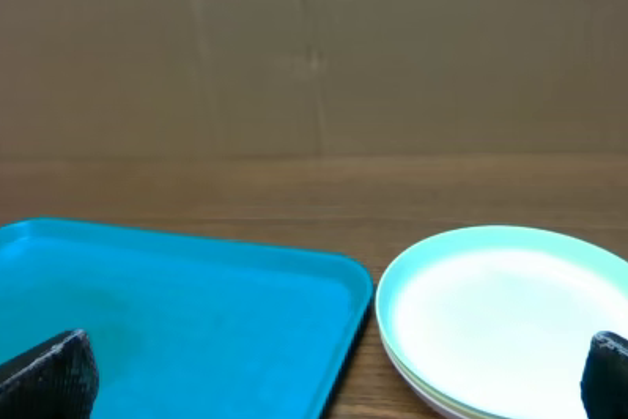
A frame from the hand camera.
Quick one: is the tray near (221, 320) leftward of the tool tip? (Y/N)
=> Y
How far must I push the gripper forward so the fingertips line up with the tray near (221, 320)?
=> 23.0 cm
